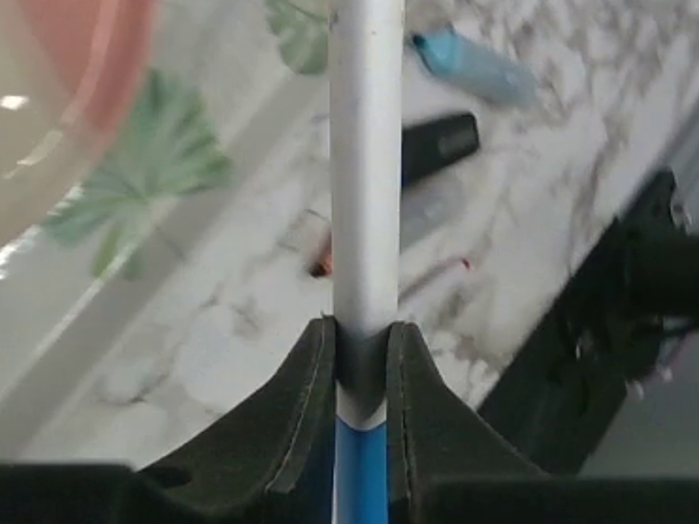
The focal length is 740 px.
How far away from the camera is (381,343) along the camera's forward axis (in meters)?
0.133

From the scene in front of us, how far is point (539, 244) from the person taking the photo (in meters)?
0.449

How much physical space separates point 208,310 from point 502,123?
0.213m

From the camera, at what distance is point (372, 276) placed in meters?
0.134

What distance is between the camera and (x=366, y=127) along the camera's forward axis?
0.125 meters

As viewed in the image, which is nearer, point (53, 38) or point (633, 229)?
point (53, 38)

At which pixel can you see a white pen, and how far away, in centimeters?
(364, 155), 12.7 centimeters

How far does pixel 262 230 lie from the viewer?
0.295m

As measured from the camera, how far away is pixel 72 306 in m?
0.238

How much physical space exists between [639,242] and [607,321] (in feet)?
0.202

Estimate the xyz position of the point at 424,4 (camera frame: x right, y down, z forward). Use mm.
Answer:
(37, -126, 356)

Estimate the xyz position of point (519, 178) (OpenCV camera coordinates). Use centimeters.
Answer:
(10.0, -4.9, 42.6)

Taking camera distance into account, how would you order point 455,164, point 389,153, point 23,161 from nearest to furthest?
point 389,153 < point 23,161 < point 455,164

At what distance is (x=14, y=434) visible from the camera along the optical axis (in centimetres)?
22.6

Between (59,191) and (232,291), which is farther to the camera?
(232,291)

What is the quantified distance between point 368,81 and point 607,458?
48.0cm

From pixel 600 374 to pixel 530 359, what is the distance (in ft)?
0.300

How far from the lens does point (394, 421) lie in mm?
92
